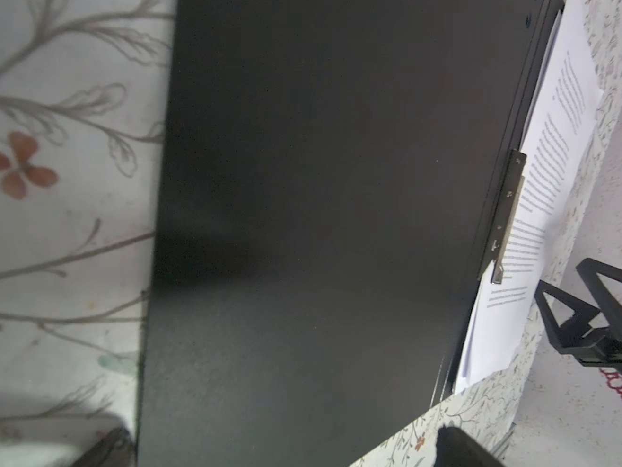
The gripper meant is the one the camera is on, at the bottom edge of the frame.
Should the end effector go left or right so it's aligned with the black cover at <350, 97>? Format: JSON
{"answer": "right"}

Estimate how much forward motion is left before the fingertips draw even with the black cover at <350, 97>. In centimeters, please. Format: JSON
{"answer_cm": 6.8}

